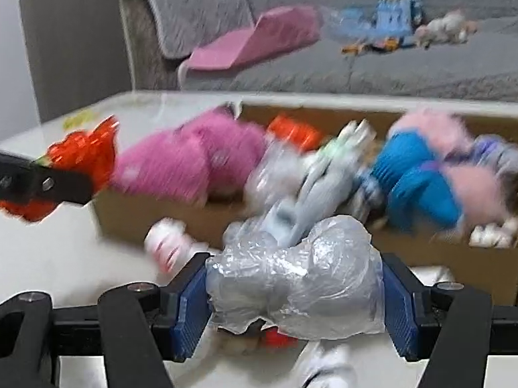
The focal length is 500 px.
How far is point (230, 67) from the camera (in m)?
1.497
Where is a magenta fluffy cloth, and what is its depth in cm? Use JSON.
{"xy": [206, 157], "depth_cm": 38.2}
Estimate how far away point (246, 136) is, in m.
0.410
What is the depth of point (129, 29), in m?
1.654
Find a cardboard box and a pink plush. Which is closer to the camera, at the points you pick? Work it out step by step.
Cardboard box: at (497, 269), depth ≈ 23.6 cm
Pink plush: at (445, 133), depth ≈ 37.3 cm
Depths: 23.6 < 37.3
Answer: cardboard box
